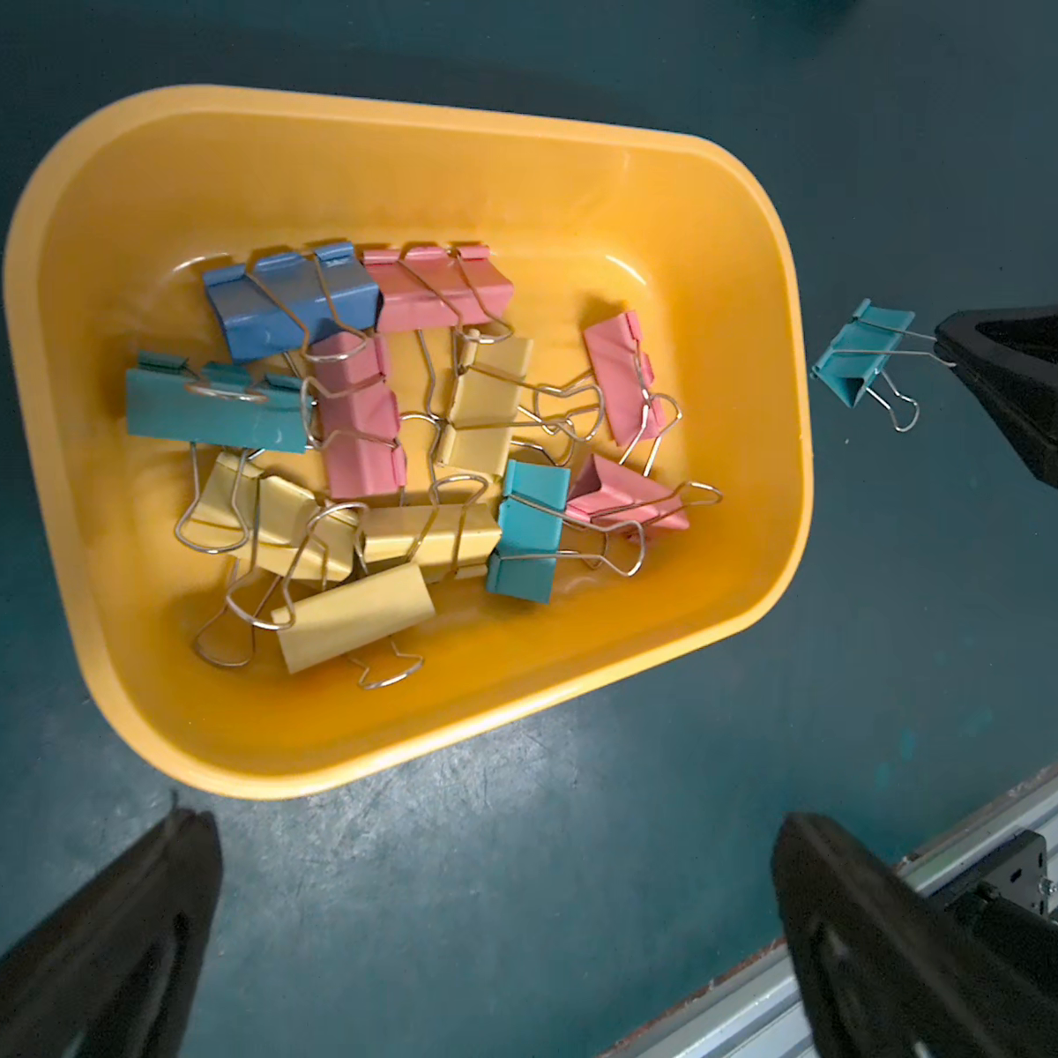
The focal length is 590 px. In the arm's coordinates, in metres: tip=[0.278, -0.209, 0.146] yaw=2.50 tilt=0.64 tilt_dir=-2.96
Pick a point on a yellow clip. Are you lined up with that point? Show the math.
Yellow clip: pixel (362, 611)
Where the gripper would land, going straight down: (356, 683)
Error right in the image ≈ 0.005 m
Error up in the image ≈ 0.019 m
Image right, in the arm's axes = (cos(yaw), sin(yaw)) = (cos(2.50), sin(2.50)) = (-0.801, 0.598)
Image up, in the arm's axes = (-sin(yaw), cos(yaw)) = (-0.598, -0.801)
Move = error right × image right + error up × image up = 0.005 × (-0.801, 0.598) + 0.019 × (-0.598, -0.801) = (-0.015, -0.012) m
Target = tip + move = (0.278, -0.209) + (-0.015, -0.012) = (0.263, -0.221) m
Distance to move = √((-0.015)² + (-0.012)²) = 0.019 m
Lined up (within 0.02 m)? 0.019 < 0.02, so yes
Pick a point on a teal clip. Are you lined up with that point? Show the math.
Teal clip: pixel (227, 409)
Where the gripper would land, going straight down: (356, 683)
Error right in the image ≈ -0.034 m
Error up in the image ≈ 0.078 m
Image right, in the arm's axes = (cos(yaw), sin(yaw)) = (cos(2.50), sin(2.50)) = (-0.801, 0.598)
Image up, in the arm's axes = (-sin(yaw), cos(yaw)) = (-0.598, -0.801)
Move = error right × image right + error up × image up = -0.034 × (-0.801, 0.598) + 0.078 × (-0.598, -0.801) = (-0.019, -0.083) m
Target = tip + move = (0.278, -0.209) + (-0.019, -0.083) = (0.259, -0.292) m
Distance to move = √((-0.019)² + (-0.083)²) = 0.085 m
Lined up (within 0.02 m)? 0.085 ≥ 0.02, so no
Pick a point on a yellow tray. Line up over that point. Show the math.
Yellow tray: pixel (622, 218)
Where the gripper would land, going straight down: (356, 683)
Error right in the image ≈ 0.108 m
Error up in the image ≈ 0.157 m
Image right, in the arm's axes = (cos(yaw), sin(yaw)) = (cos(2.50), sin(2.50)) = (-0.801, 0.598)
Image up, in the arm's axes = (-sin(yaw), cos(yaw)) = (-0.598, -0.801)
Move = error right × image right + error up × image up = 0.108 × (-0.801, 0.598) + 0.157 × (-0.598, -0.801) = (-0.180, -0.061) m
Target = tip + move = (0.278, -0.209) + (-0.180, -0.061) = (0.098, -0.270) m
Distance to move = √((-0.180)² + (-0.061)²) = 0.190 m
Already lined up (within 0.02 m)? 0.190 ≥ 0.02, so no
